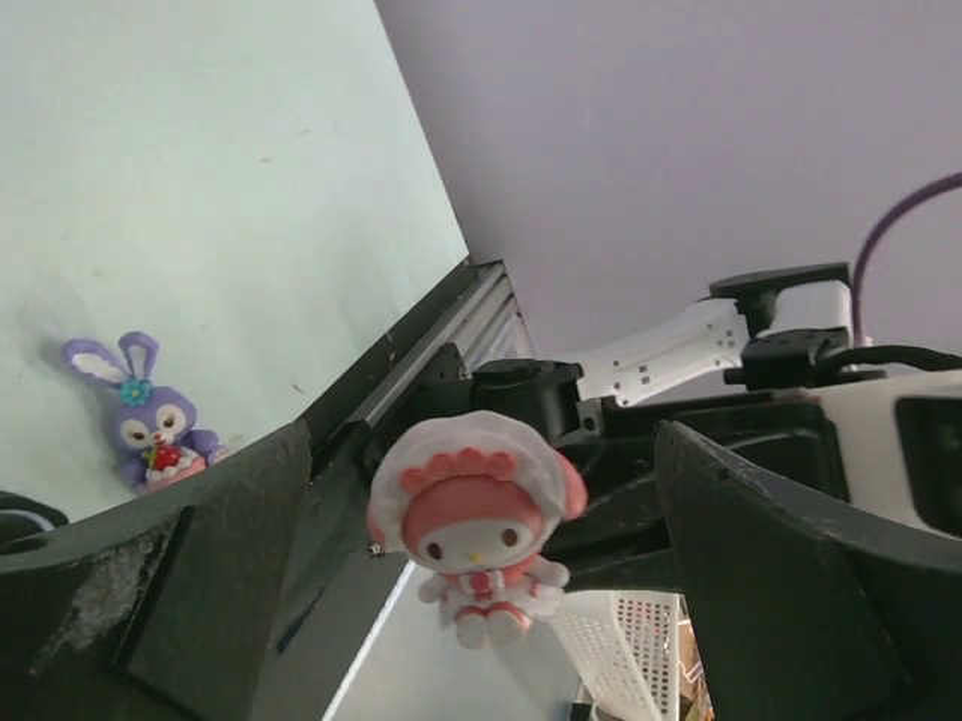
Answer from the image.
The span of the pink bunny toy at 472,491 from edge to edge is 0.064 meters.
